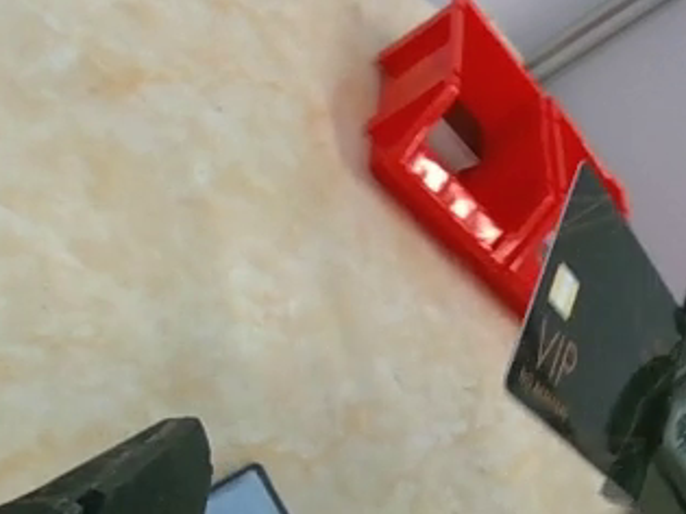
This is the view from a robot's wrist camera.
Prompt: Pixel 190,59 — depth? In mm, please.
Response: 543

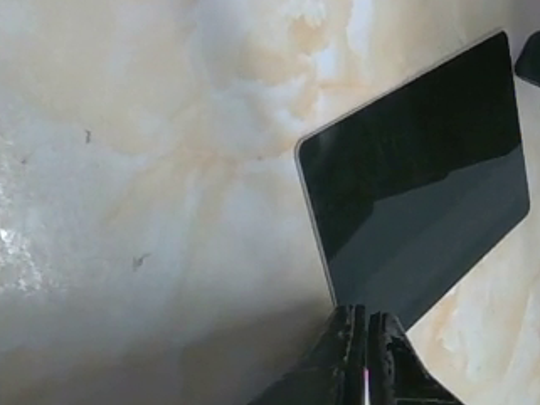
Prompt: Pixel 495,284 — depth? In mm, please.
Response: 196

